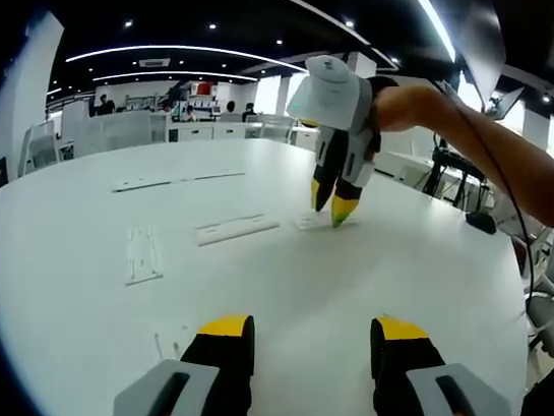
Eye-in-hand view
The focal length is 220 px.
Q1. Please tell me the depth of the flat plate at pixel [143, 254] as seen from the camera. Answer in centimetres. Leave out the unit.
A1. 18

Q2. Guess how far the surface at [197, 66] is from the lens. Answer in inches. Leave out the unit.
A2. 202

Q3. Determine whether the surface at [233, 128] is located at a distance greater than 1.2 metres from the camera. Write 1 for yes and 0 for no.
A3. 1

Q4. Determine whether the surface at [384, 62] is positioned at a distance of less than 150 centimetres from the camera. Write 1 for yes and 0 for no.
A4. 0

